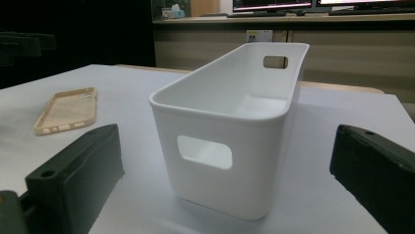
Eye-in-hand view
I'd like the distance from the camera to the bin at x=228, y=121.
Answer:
12.7 centimeters
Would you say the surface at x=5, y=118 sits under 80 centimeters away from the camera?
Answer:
yep
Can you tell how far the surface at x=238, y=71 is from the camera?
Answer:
33.6 centimeters
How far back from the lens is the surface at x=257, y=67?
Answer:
37.2 centimeters
